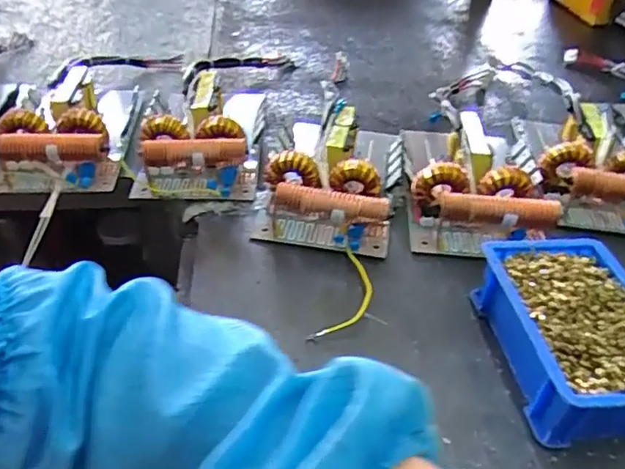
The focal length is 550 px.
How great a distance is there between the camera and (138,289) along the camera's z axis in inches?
10.64

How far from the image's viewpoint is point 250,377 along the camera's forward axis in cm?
23.6

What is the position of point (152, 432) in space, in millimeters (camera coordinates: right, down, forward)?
(-67, 83, 227)

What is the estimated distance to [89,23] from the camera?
0.96m

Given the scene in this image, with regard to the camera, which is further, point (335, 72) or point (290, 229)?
point (335, 72)

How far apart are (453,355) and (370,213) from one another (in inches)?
5.31

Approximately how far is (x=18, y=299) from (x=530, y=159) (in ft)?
1.74

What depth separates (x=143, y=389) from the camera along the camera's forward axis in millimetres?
236

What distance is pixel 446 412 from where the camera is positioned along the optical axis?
0.38 meters

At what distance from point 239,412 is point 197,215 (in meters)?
0.32

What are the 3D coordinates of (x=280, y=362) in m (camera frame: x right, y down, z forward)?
(-0.014, 0.055, 0.237)

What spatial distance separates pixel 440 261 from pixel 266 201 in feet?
0.58

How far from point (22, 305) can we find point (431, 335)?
0.29 m

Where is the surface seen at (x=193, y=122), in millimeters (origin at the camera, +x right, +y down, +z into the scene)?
(-127, -120, 580)

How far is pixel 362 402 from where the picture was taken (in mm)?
204

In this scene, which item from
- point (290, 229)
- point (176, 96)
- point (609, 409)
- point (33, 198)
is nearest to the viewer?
point (609, 409)

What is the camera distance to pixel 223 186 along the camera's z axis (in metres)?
0.55

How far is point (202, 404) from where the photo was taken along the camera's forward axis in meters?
0.23

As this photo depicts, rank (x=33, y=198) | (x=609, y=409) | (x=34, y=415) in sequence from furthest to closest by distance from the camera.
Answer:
(x=33, y=198) > (x=609, y=409) > (x=34, y=415)

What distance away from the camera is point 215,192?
21.42 inches

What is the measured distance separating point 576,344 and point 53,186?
0.47 meters

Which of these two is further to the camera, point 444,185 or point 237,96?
point 237,96

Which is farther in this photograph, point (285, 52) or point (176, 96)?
point (285, 52)
